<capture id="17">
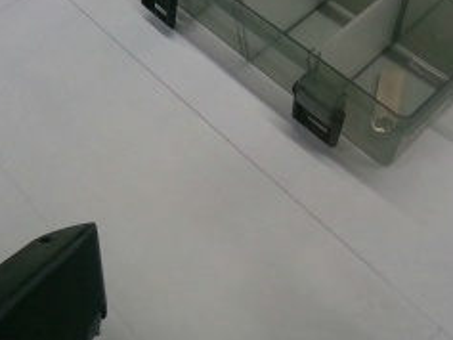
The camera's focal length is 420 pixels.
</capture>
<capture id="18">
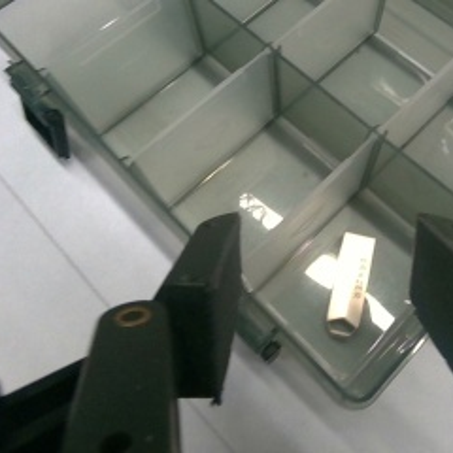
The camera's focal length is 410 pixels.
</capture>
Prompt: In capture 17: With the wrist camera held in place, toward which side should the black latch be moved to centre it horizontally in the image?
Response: left

